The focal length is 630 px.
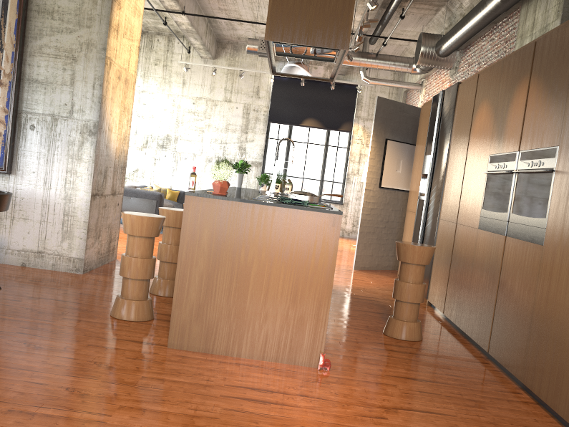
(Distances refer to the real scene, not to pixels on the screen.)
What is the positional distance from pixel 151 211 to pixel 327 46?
30.9 ft

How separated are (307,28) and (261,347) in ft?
8.31

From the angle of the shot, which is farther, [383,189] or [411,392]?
[383,189]

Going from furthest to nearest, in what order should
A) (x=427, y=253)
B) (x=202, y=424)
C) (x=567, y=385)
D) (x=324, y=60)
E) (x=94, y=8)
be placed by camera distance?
(x=94, y=8)
(x=427, y=253)
(x=324, y=60)
(x=567, y=385)
(x=202, y=424)

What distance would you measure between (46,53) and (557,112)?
223 inches

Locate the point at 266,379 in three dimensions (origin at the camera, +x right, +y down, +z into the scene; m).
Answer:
(-0.13, 1.20, 4.59)

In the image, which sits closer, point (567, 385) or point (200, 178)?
point (567, 385)

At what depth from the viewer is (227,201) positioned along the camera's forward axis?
16.3 ft

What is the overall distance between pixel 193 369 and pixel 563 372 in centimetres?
261

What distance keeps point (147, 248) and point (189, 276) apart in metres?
0.95

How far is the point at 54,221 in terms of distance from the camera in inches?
301

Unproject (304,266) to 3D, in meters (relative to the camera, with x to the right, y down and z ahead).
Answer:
(0.16, 0.42, 5.00)

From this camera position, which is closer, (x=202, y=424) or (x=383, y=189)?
(x=202, y=424)

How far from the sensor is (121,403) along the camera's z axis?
376 cm

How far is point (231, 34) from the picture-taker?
58.2 feet

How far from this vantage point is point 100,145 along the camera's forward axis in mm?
7751

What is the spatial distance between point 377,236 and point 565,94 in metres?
6.87

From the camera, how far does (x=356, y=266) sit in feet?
37.8

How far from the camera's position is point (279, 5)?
4955mm

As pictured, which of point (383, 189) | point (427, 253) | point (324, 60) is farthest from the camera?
point (383, 189)

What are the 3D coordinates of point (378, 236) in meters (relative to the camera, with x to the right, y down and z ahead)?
(1.75, 0.43, 11.81)

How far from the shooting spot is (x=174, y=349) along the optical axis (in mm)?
5034

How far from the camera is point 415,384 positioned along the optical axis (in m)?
4.96
